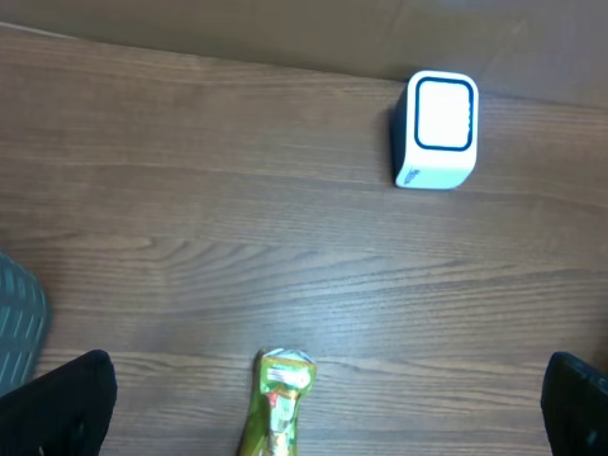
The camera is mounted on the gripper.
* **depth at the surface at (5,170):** 47.6 cm
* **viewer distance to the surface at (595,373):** 7.7 cm
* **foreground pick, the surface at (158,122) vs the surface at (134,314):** The surface at (134,314)
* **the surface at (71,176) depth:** 48.2 cm
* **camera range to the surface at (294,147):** 52.7 cm
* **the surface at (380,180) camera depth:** 52.7 cm
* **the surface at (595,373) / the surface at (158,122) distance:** 52.4 cm
